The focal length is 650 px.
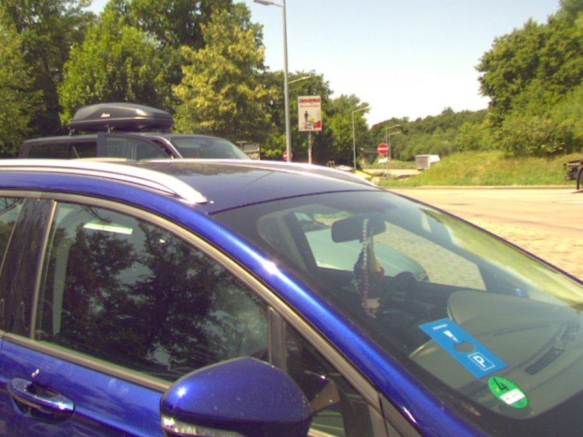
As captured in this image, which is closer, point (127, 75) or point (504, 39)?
point (127, 75)

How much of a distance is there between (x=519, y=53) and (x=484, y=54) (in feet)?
11.3

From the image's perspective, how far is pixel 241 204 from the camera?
2.52 meters

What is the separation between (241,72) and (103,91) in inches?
467

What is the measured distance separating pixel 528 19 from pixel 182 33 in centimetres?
3518

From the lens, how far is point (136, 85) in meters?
33.7

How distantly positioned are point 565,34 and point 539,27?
6.81 feet

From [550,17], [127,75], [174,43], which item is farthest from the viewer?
[174,43]

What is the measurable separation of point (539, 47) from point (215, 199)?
170ft

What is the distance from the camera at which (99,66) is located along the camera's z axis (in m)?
33.7

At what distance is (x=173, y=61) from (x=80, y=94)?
112 feet

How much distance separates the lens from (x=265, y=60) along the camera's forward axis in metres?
23.9

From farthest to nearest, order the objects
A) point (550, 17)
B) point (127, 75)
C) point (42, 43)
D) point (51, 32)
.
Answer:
1. point (550, 17)
2. point (51, 32)
3. point (42, 43)
4. point (127, 75)

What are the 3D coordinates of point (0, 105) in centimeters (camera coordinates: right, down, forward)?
(-1443, -537, 3027)

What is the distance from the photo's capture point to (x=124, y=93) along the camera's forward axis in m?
33.3

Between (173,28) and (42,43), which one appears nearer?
(42,43)

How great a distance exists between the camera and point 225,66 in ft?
76.2

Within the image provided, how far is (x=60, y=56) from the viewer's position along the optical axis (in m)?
47.4

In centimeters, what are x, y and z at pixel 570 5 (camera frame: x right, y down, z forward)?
(2051, -1555, 5125)

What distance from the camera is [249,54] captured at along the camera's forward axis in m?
23.7

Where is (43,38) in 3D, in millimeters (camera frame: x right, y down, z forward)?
(-19062, -13422, 46891)

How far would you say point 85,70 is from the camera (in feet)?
112

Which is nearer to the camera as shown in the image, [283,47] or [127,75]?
[283,47]
